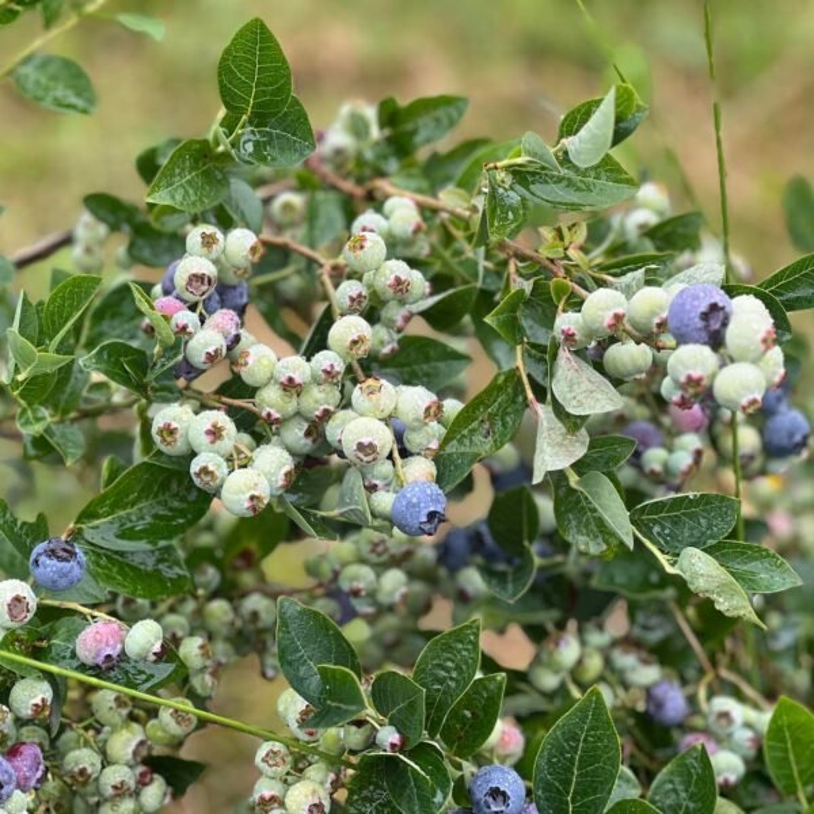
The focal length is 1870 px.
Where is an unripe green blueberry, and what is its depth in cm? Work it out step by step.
Pixel: (604, 312)
Opposite edges: (589, 335), (616, 292)
Size in pixels = √((616 - 589)² + (335 - 292)²) = 51 px
Actual size ≈ 1.1 cm
Distance from the camera = focal length · actual size / size in pixels = 1870 · 1.1 / 51 = 40.3 cm
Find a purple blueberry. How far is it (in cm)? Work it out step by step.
Pixel: (699, 315)
Opposite edges: (673, 335), (725, 295)
Size in pixels = √((725 - 673)² + (335 - 295)²) = 66 px
Actual size ≈ 1.3 cm
Distance from the camera = focal length · actual size / size in pixels = 1870 · 1.3 / 66 = 36.8 cm
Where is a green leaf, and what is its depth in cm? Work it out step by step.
Pixel: (143, 508)
Opposite edges: (76, 527), (205, 493)
Size in pixels = √((205 - 76)² + (527 - 493)²) = 133 px
Actual size ≈ 3.2 cm
Distance from the camera = focal length · actual size / size in pixels = 1870 · 3.2 / 133 = 45.0 cm
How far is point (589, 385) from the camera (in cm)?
41.4
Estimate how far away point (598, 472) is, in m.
0.43
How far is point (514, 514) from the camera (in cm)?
51.0
